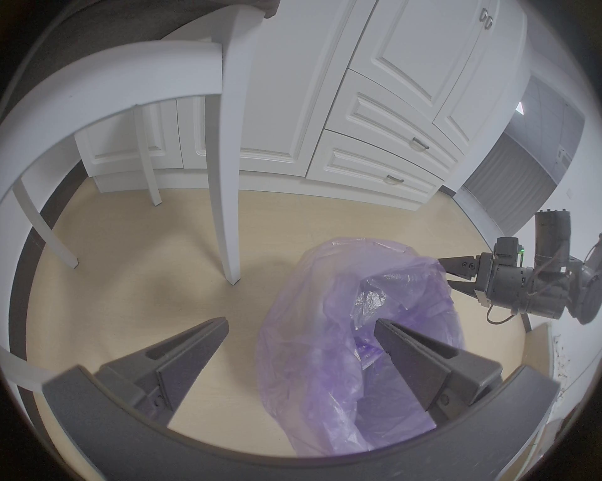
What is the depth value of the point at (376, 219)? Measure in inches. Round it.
About 27 in from the camera.
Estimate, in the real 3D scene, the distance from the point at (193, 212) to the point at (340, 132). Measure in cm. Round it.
Close to 51 cm.
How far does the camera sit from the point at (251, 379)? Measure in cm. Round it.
About 24 cm from the camera.
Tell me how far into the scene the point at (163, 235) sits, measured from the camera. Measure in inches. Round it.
Roughly 14 in.
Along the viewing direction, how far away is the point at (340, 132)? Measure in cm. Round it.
Looks like 43 cm.
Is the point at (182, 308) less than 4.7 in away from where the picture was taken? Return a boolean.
False
